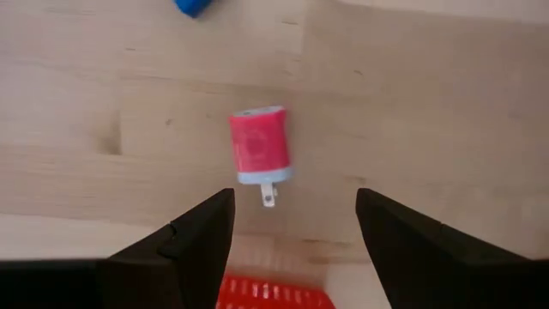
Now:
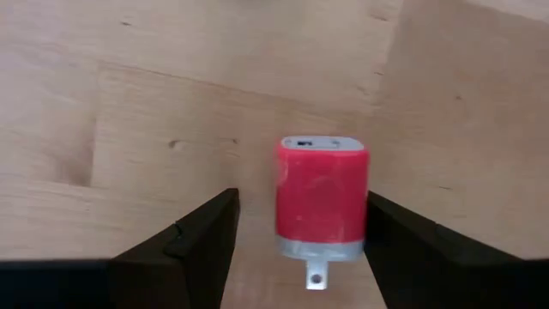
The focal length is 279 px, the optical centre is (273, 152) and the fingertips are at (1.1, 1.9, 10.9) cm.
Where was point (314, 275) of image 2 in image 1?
[266, 195]
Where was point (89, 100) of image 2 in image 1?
[111, 98]
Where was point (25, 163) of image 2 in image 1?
[66, 140]
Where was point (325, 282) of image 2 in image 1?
[273, 199]
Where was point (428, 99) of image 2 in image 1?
[336, 75]
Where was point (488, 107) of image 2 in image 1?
[381, 78]
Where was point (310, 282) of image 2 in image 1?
[265, 201]
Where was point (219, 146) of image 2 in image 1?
[198, 120]
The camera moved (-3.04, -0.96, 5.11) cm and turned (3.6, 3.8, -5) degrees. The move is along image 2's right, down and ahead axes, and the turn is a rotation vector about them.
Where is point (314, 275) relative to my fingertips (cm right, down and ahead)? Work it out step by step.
Match in image 1: (266, 195)
Lens distortion: small
Corrected for the turn = (266, 195) rotated by (-3.6, -3.8, 5) degrees = (243, 212)
Parallax in x = 243 - 314 = -71 px
Pixels from centre = 243 - 273 = -30 px
Depth = (focal length × move right - pixels from centre × move ahead) / parallax = (279 × (-3.04) - (-30) × 5.11) / (-71) = (-848.16 - (-153.3)) / (-71) = -694.86 / (-71) = 9.8 cm
Right of the camera = (x - centre x) × depth / focal length = (314 - 273) × 9.8 / 279 = 1.4 cm
Down from the camera = (y - centre y) × depth / focal length = (275 - 152) × 9.8 / 279 = 4.3 cm
From the fingertips = (right, down, depth) - fingertips = (1.4, 4.3, 9.8) - (1.1, 1.9, 10.9) = (0.3, 2.4, -1.1) cm
Between the fingers? no
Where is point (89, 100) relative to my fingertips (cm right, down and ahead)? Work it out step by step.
Match in image 1: (111, 98)
Lens distortion: small
Corrected for the turn = (111, 98) rotated by (-3.6, -3.8, 5) degrees = (92, 99)
Parallax in x = 92 - 89 = 3 px, too small to triangulate
Depth ≈ 9.7 cm
Right of the camera = (x - centre x) × depth / focal length = (89 - 273) × 9.7 / 279 = -6.4 cm
Down from the camera = (y - centre y) × depth / focal length = (100 - 152) × 9.7 / 279 = -1.8 cm
From the fingertips = (right, down, depth) - fingertips = (-6.4, -1.8, 9.7) - (1.1, 1.9, 10.9) = (-7.5, -3.7, -1.2) cm
Between the fingers? no
